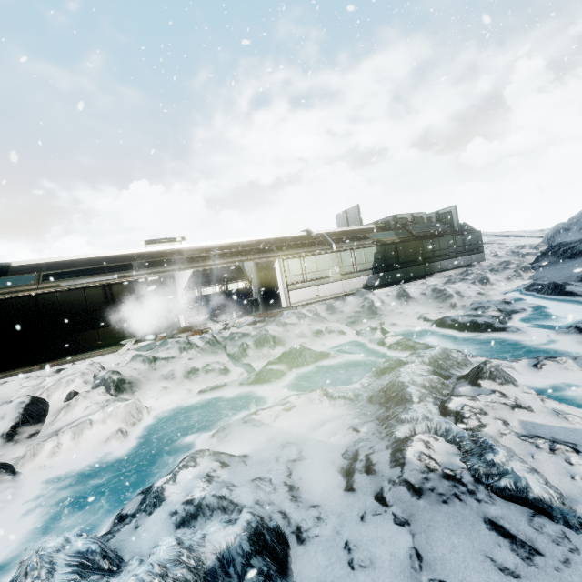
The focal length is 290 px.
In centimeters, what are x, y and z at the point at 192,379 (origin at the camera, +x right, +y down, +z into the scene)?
(-290, 260, 855)

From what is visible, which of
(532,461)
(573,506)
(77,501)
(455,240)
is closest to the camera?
(573,506)

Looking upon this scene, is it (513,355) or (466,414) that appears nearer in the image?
(466,414)

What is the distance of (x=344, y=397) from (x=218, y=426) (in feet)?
9.07

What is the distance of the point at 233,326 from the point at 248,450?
9.15 metres

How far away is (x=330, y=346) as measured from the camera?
10.7 metres

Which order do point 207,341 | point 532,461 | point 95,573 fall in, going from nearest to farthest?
point 95,573 → point 532,461 → point 207,341

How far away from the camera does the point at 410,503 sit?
309 centimetres

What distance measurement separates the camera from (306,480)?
3.92 meters

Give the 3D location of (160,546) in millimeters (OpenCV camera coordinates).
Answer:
(-1117, 2183, 2490)

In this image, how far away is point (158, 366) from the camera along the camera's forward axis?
9.02 m

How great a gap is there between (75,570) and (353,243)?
59.9 ft

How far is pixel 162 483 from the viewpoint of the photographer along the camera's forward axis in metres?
3.81

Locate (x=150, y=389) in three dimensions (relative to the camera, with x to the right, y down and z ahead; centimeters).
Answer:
(-393, 276, 815)

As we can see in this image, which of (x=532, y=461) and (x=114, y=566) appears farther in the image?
(x=532, y=461)

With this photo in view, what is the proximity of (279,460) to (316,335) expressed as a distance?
7050 mm

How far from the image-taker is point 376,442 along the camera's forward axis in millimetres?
4246

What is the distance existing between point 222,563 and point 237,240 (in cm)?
1680

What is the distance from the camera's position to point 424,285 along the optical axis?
18125 mm

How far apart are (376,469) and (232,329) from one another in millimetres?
10477

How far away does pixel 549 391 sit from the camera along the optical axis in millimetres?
5426

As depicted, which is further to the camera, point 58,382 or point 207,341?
point 207,341

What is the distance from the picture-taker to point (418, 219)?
23.5 meters
